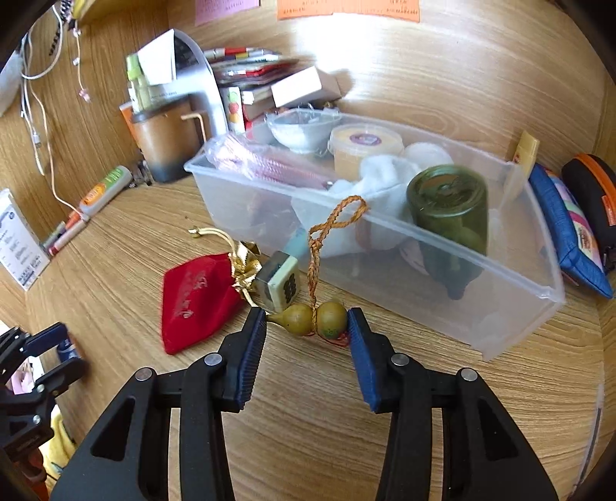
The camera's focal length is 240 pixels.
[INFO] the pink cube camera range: Not in the image
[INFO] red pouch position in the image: (192, 297)
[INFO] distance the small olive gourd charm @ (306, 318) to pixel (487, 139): 13.8 inches
